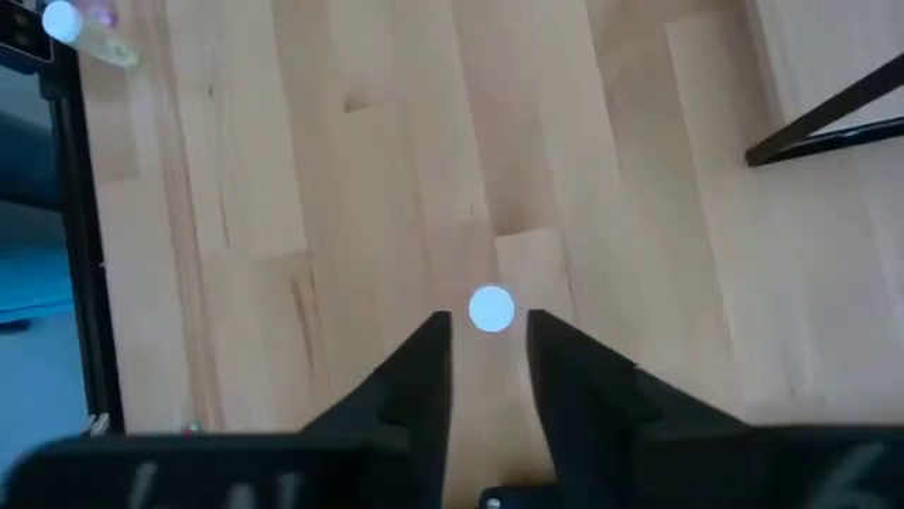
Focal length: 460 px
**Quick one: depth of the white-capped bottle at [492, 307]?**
Approximately 0.263 meters.

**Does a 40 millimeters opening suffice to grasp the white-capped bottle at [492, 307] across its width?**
Yes

